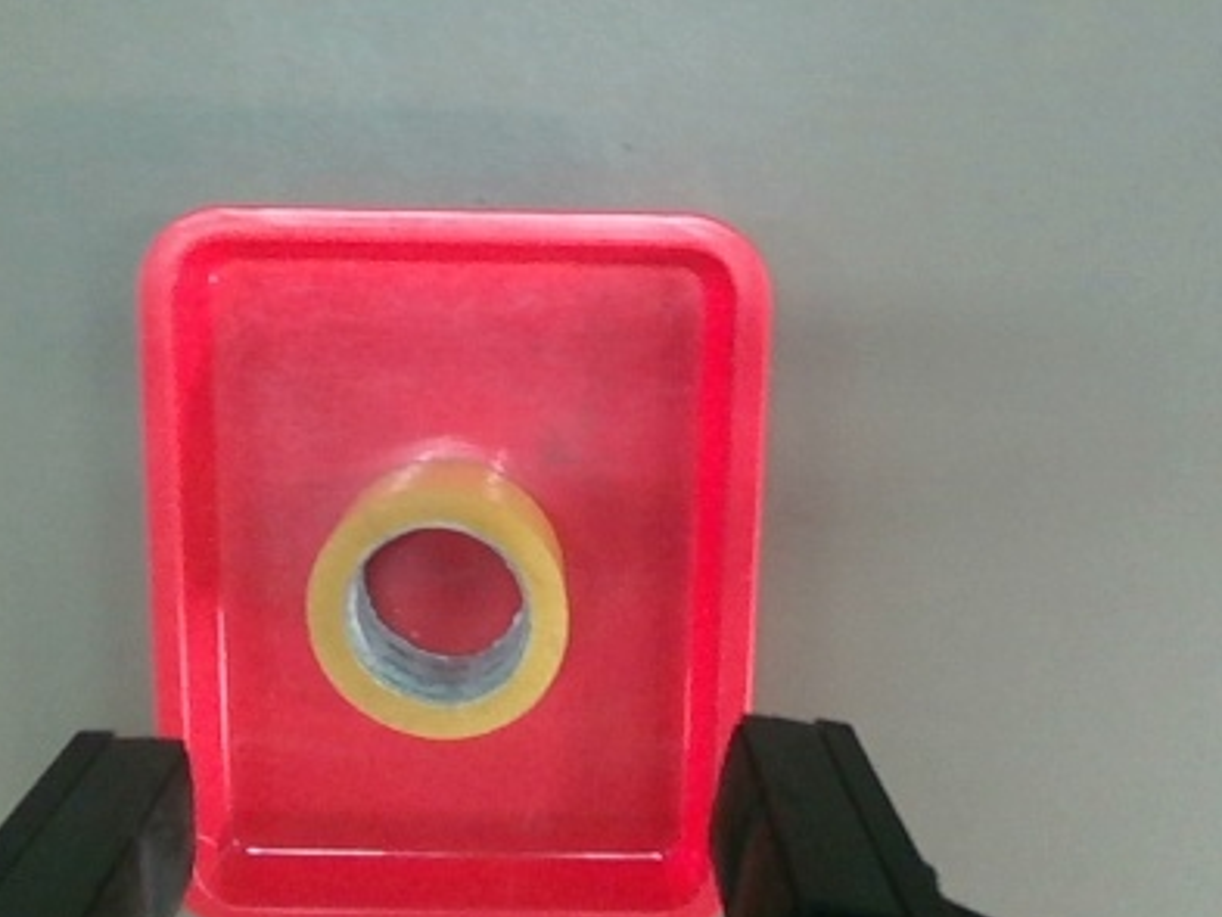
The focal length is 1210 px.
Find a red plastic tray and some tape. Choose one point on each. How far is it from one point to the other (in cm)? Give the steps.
Red plastic tray: at (576, 349), depth ≈ 53.6 cm
Tape: at (424, 691), depth ≈ 52.2 cm
Gap across the image ≈ 16.3 cm
Depth gap = 53.6 − 52.2 = 1.4 cm
Total distance = √(gap across the image² + depth gap²) = √(16.3² + 1.4²) = 16.4 cm
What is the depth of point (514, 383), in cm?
53.9
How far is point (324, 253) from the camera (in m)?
0.524
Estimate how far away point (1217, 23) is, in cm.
51.3
